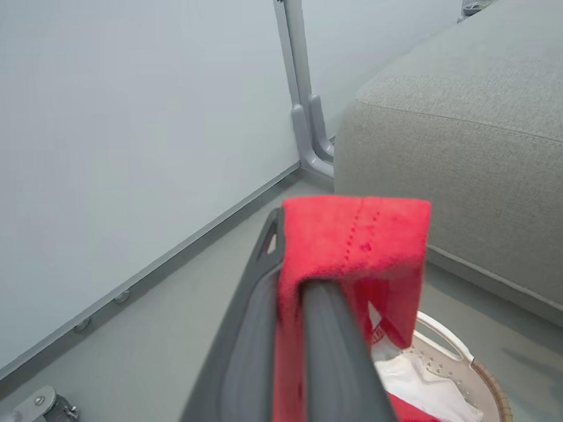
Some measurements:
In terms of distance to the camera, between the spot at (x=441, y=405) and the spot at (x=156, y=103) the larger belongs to the spot at (x=156, y=103).
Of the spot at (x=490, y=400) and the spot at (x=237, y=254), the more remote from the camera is the spot at (x=237, y=254).
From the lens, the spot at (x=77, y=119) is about 42.6 centimetres away.
